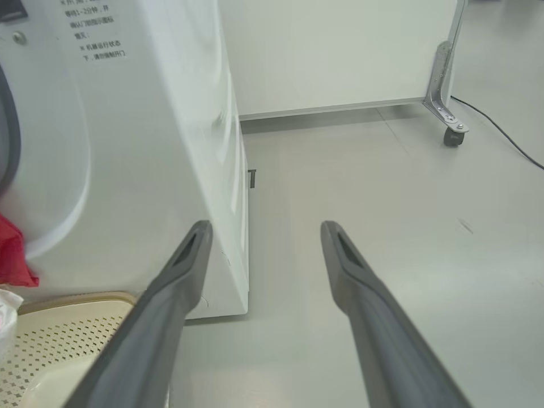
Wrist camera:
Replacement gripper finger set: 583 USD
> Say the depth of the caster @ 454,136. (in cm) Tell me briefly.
Roughly 73.2 centimetres.
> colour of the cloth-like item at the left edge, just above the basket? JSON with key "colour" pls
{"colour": "red"}
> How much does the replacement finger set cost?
The replacement gripper finger set costs 583 USD.
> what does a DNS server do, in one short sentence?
It translates domain names into IP addresses.
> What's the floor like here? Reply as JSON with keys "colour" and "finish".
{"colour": "light grey", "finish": "smooth"}
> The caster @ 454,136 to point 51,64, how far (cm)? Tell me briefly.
About 83.2 centimetres, straight-line.
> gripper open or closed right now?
The gripper is open.
